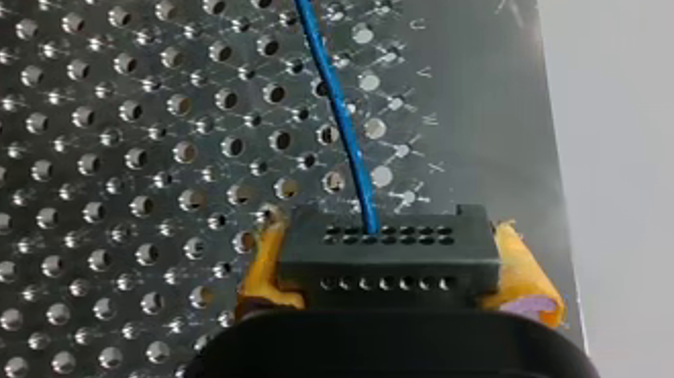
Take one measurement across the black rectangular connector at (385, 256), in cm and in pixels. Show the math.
Actual span ≈ 4.2 cm
Endpoints: (280, 256), (497, 256)
Span in pixels = 497 - 280 = 217 px
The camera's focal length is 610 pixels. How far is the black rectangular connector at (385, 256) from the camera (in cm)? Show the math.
Depth = focal length × actual span / span in pixels = 610 × 4.2 / 217 = 11.8 cm
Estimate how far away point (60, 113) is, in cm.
26.0
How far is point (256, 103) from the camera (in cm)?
25.7
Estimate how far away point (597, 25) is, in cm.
25.8
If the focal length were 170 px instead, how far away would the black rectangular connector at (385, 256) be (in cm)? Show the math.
Depth = focal length × actual span / span in pixels = 170 × 4.2 / 217 = 3.3 cm
